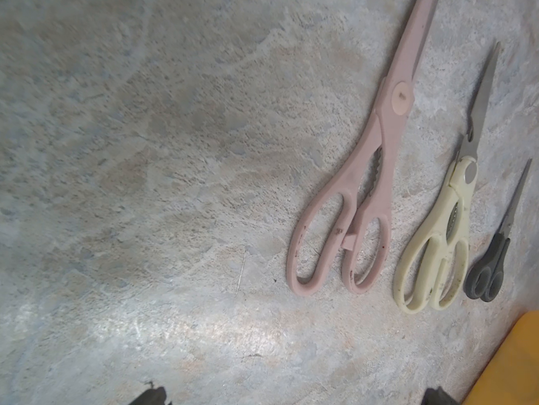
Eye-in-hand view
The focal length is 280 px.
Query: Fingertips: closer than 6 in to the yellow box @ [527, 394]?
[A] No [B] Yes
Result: [A] No
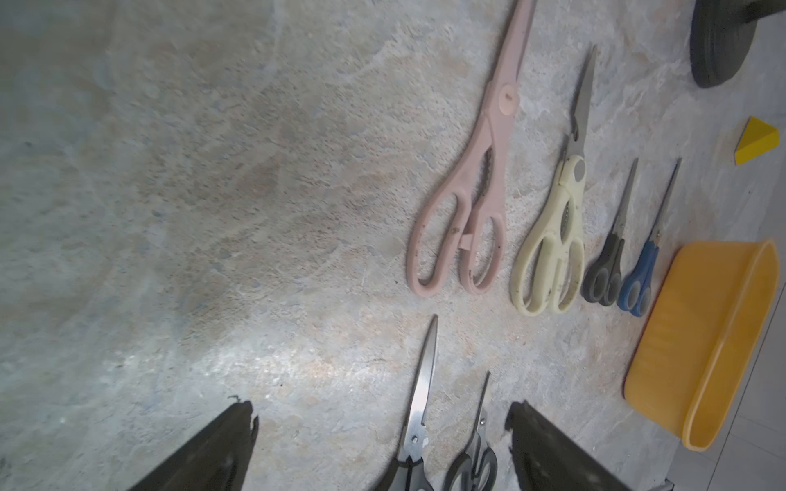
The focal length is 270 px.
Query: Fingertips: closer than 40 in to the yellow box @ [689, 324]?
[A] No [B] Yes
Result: [B] Yes
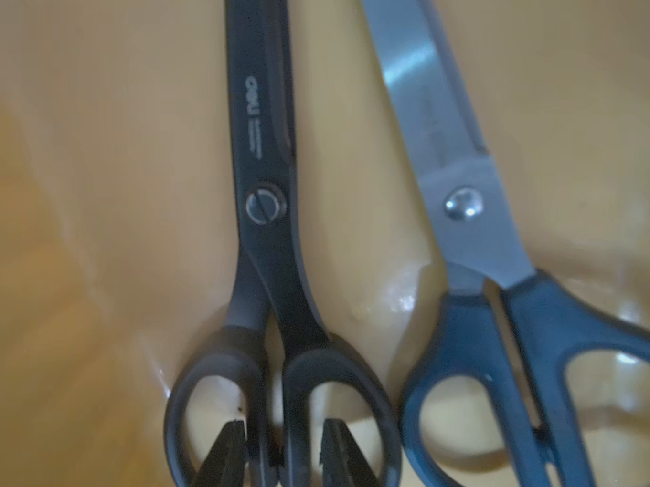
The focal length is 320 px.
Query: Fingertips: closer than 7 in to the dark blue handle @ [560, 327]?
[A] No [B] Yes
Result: [B] Yes
